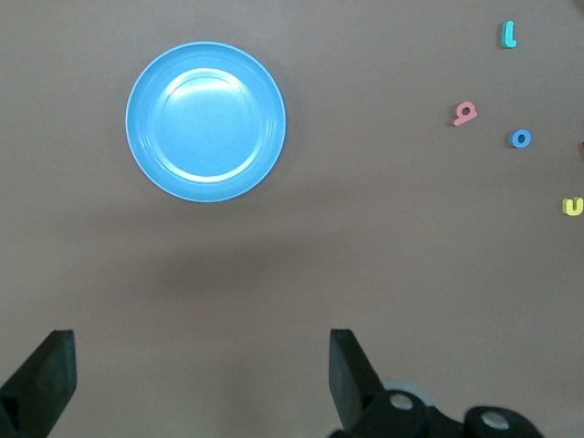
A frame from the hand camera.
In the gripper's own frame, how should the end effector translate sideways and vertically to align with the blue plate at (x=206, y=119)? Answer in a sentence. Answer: The sideways and vertical offset from the gripper's axis to the blue plate at (x=206, y=119) is 0.8 inches to the left and 3.9 inches up.
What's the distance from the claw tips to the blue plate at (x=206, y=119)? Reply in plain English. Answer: Straight-line range from the fingertips to the blue plate at (x=206, y=119): 15.9 inches.
